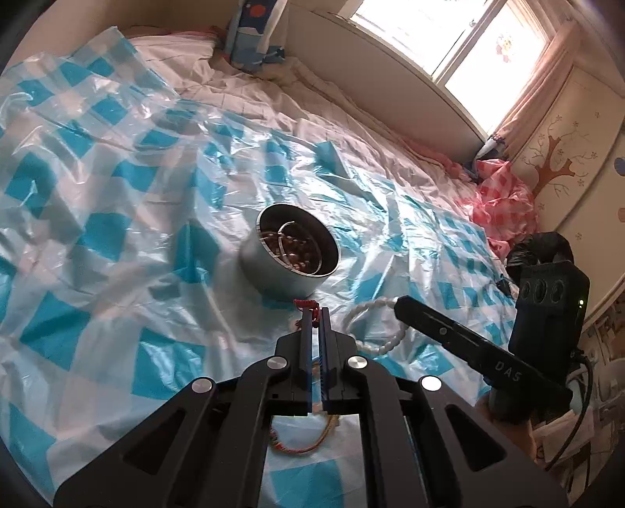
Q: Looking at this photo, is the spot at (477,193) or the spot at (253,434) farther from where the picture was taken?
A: the spot at (477,193)
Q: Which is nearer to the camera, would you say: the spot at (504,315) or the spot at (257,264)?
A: the spot at (257,264)
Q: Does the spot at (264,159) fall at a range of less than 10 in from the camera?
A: nope
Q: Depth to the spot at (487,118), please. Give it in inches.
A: 43.2 in
